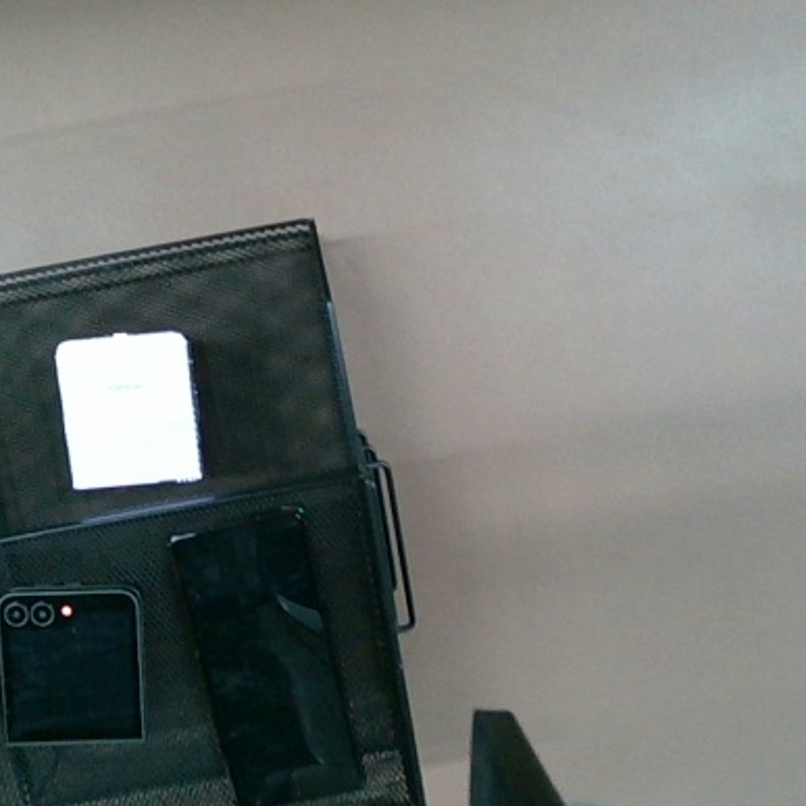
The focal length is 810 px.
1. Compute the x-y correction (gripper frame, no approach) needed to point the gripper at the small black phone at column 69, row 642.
10.2 centimeters to the left; 7.4 centimeters down.
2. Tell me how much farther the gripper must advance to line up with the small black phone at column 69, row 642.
24.0 centimeters.
